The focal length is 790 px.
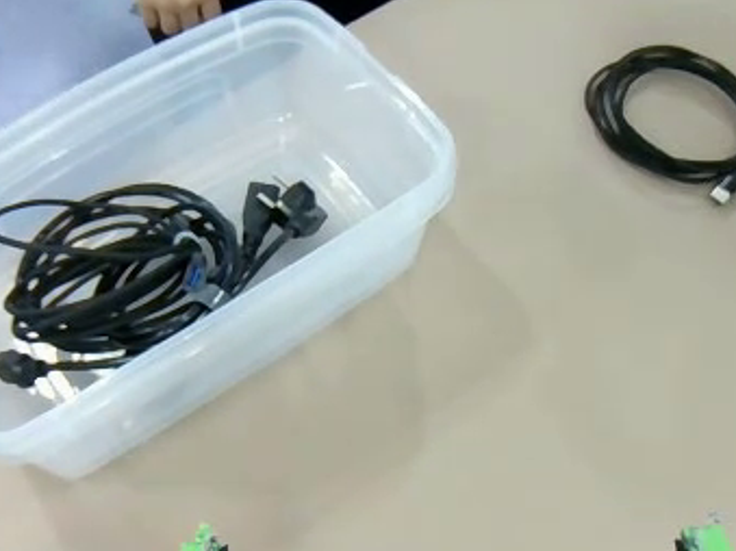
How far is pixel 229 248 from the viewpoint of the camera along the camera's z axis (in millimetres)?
524

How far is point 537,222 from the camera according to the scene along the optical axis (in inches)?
22.93

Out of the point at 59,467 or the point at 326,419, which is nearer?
the point at 59,467

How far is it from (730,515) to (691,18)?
0.505m

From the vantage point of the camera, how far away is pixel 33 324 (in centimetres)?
46.7

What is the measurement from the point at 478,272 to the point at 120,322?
0.822 ft

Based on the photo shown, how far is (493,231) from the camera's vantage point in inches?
22.72

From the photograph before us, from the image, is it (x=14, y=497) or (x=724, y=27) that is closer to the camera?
(x=14, y=497)

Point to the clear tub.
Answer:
(333, 107)

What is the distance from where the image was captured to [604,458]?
19.02 inches

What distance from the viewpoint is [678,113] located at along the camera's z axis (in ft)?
2.131

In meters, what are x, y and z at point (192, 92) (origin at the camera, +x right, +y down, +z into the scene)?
(-0.127, -0.132, 0.548)

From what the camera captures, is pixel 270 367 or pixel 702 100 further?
pixel 702 100

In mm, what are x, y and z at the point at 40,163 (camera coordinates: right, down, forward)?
(-224, -79, 505)

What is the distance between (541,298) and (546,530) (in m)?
0.168

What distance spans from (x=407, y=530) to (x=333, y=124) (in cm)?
29.3

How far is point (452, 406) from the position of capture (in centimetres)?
50.2

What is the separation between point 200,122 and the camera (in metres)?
0.575
